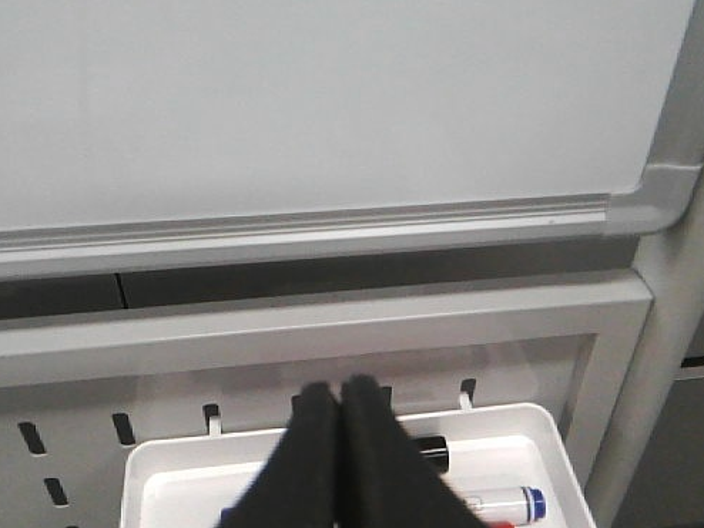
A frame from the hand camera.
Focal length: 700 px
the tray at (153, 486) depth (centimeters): 32
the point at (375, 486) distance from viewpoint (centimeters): 8
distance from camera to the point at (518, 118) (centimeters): 23
